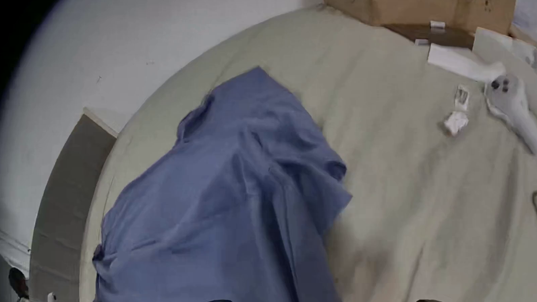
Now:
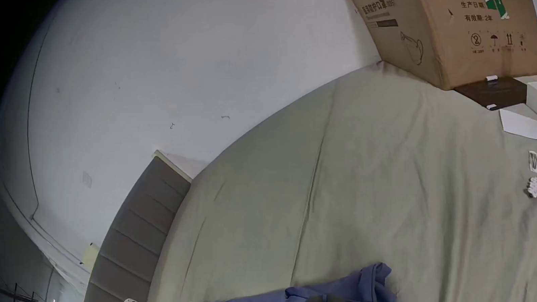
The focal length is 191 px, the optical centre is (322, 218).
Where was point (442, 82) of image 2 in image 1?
[371, 18]
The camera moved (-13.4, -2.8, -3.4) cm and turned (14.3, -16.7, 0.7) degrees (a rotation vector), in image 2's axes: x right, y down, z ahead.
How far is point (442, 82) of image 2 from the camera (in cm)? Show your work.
Match in image 1: (371, 18)
Lens distortion: too large to triangulate
Depth by eye ~ 38.7 cm
